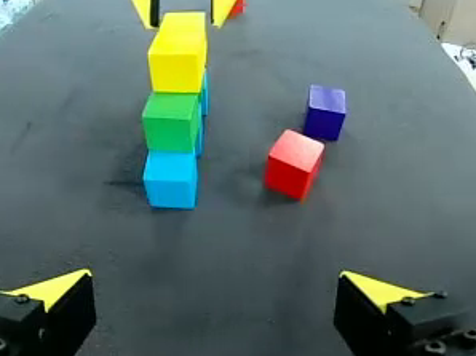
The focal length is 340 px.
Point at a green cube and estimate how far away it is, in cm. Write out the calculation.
Position in the image: (171, 118)
Edges: (171, 93), (171, 150)
Size in the image = 150 - 93 = 57 px
Actual size ≈ 3.6 cm
Distance from the camera = focal length * actual size / size in the image = 340 * 3.6 / 57 = 21.5 cm
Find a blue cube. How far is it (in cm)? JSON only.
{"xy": [171, 171], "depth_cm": 20.6}
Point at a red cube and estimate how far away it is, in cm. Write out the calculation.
Position in the image: (296, 155)
Edges: (281, 191), (303, 137)
Size in the image = sqrt((303 - 281)^2 + (191 - 137)^2) = 58 px
Actual size ≈ 4.0 cm
Distance from the camera = focal length * actual size / size in the image = 340 * 4.0 / 58 = 23.4 cm
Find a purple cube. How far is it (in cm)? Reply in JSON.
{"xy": [328, 102], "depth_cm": 25.0}
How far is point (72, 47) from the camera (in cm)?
38.4
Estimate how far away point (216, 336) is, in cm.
16.4
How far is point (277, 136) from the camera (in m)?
0.269
